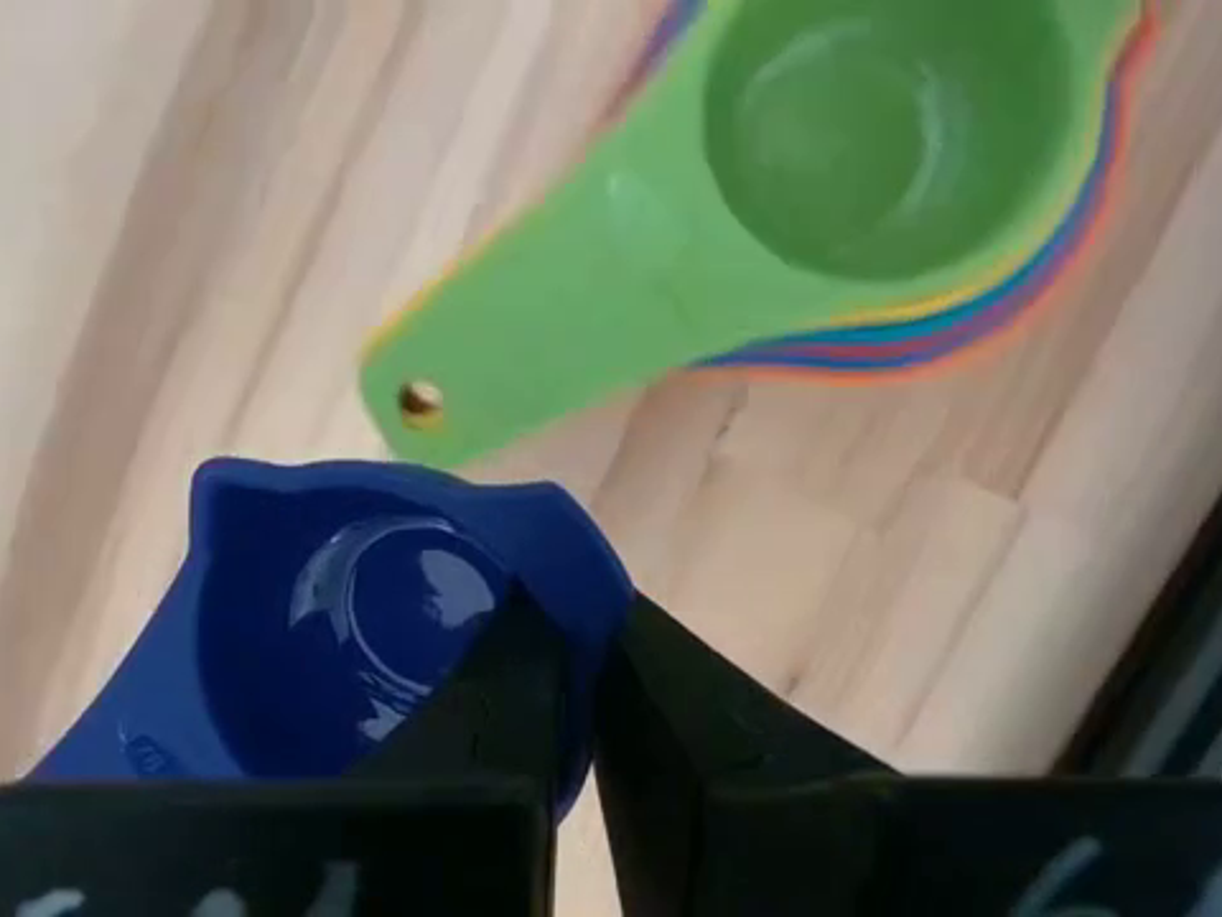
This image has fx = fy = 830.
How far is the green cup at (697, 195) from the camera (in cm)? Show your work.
Physical size ≈ 11.1 cm
Edge pixels: (448, 275), (1113, 62)
Apparent size = sqrt((1113 - 448)^2 + (275 - 62)^2) = 698 px
Depth = focal length * physical size / apparent size = 830 * 11.1 / 698 = 13.2 cm
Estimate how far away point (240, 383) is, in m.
0.221
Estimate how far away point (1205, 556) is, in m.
0.191
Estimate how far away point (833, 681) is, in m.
0.209
